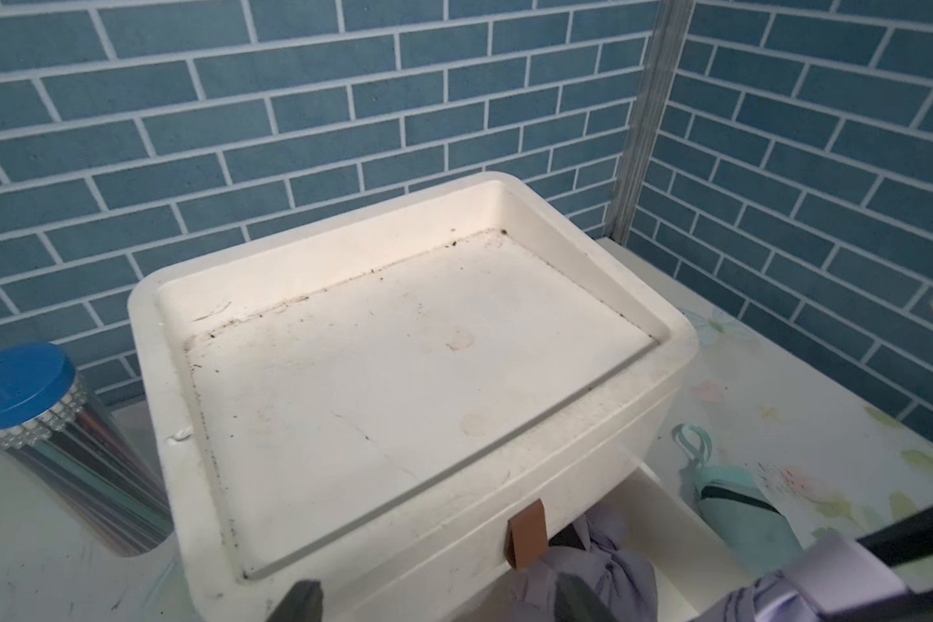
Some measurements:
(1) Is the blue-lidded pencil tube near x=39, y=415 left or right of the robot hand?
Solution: left
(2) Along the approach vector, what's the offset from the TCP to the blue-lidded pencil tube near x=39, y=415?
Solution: 18.3 centimeters
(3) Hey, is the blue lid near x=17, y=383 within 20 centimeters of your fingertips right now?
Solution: no
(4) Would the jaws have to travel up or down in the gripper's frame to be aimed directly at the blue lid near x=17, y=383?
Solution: down
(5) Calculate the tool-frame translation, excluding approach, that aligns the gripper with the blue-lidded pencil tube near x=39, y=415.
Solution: 27.4 centimeters to the left; 9.2 centimeters down
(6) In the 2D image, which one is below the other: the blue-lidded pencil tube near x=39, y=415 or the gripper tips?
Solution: the gripper tips
